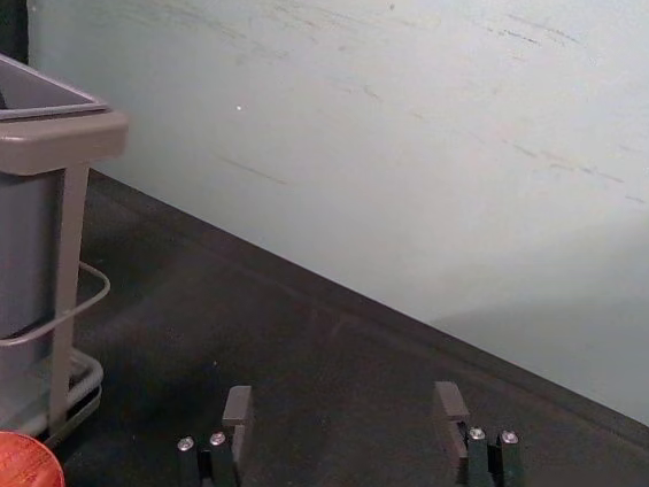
### So which is further, the spot at pixel 95,207 or the spot at pixel 410,70?
The spot at pixel 410,70.

### Quick one: the spot at pixel 541,22 or the spot at pixel 417,170, which is farther out from the camera?
The spot at pixel 417,170.

### The spot at pixel 433,219 is how far from the camera?
About 69.5 cm.

### The spot at pixel 298,61 is how far from the camera?
About 66.0 cm.

### Can you tell how far the spot at pixel 86,58 is from the camera?
About 75.4 cm.

### Judging from the image, how far is the spot at pixel 86,58 from the spot at pixel 417,170?
About 59.2 cm.

